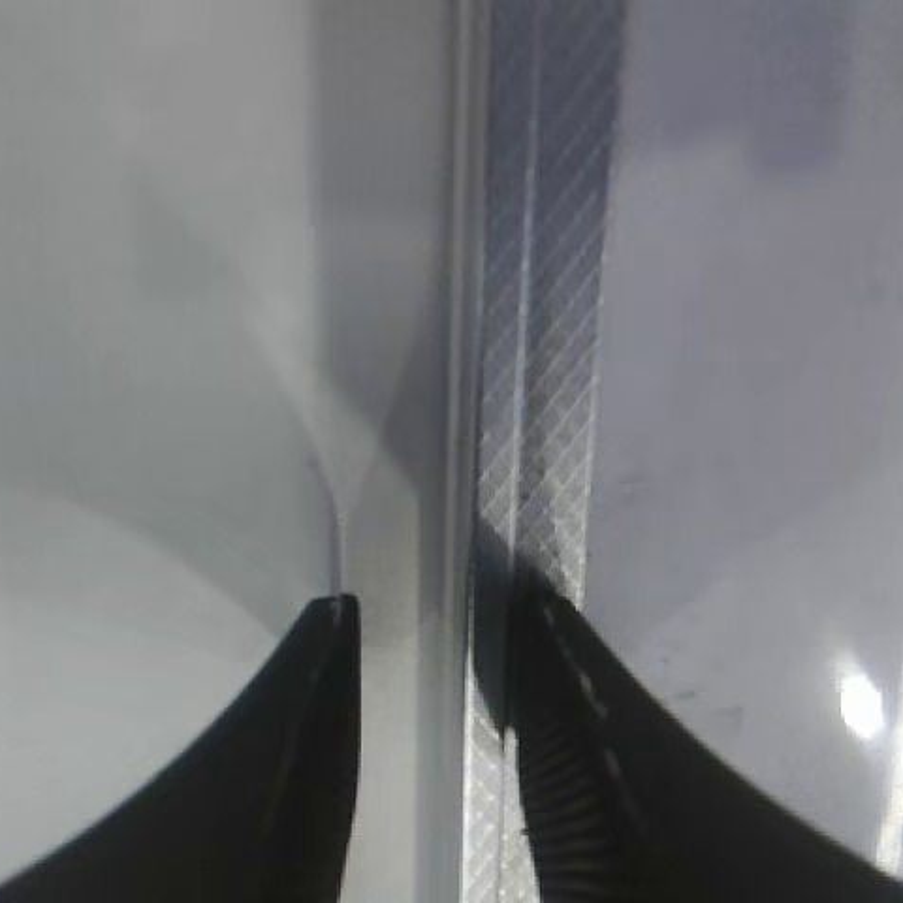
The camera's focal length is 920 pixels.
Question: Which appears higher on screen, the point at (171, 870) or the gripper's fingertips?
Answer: the gripper's fingertips

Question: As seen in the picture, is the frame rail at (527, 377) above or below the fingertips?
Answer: above

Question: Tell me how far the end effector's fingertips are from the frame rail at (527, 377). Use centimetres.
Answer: 4.2 cm

